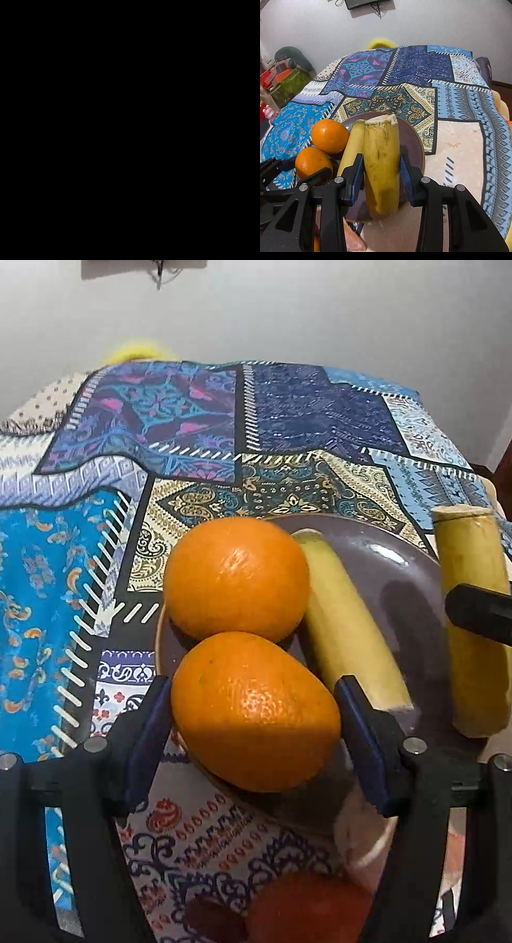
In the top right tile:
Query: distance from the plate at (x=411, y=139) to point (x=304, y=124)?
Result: about 11 in
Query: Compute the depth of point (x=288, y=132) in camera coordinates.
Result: about 10 in
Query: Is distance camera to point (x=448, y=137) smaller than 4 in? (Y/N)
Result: N
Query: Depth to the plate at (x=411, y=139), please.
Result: about 7 in
